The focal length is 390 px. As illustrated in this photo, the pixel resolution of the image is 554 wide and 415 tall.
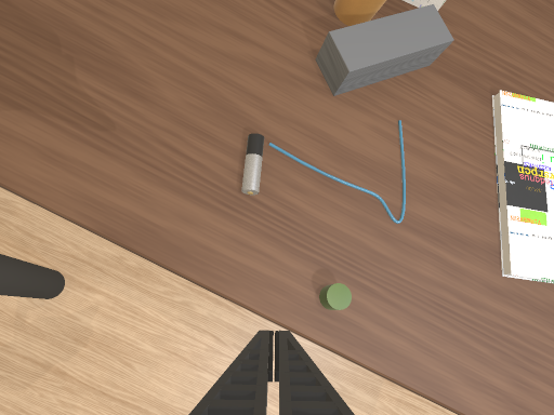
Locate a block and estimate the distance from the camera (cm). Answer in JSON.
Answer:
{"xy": [382, 49], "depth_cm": 44.5}

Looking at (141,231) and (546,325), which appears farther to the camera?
(546,325)

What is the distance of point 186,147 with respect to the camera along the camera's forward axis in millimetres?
423

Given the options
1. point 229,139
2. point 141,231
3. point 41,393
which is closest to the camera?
point 141,231

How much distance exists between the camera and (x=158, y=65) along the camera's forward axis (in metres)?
0.44

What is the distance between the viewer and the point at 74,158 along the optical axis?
0.40 meters

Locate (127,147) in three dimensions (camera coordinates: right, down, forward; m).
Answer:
(-0.157, -0.063, 0.410)

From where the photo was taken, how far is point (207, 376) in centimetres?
123.5

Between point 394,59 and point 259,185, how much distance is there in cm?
21.6

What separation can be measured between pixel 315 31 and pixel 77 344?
1.14 metres

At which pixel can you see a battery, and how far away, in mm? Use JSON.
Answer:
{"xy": [253, 164], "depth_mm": 414}

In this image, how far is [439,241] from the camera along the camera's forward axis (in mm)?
456

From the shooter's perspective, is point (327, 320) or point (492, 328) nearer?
point (327, 320)

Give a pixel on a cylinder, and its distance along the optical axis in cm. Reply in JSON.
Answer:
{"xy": [335, 296], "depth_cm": 38.9}

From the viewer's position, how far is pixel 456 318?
43.6 cm

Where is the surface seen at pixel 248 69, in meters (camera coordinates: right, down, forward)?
(-0.034, -0.163, 0.463)

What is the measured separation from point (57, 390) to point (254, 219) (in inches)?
42.84

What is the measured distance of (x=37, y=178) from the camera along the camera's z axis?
384 mm

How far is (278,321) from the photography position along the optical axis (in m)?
0.40

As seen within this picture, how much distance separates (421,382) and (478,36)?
18.40 inches
